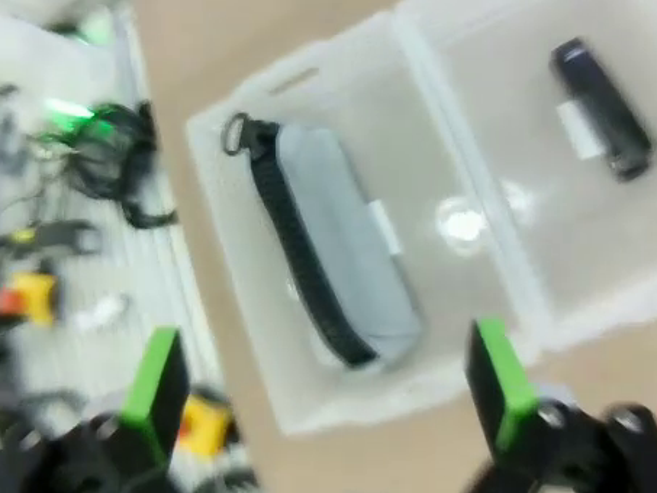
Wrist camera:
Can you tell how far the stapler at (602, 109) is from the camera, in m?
Around 0.351 m.
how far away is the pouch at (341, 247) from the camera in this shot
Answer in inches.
About 17.3 in from the camera.
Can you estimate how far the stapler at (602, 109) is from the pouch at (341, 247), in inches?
That's roughly 9.4 in.
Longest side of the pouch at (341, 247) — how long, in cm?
It comes to about 21.5 cm.
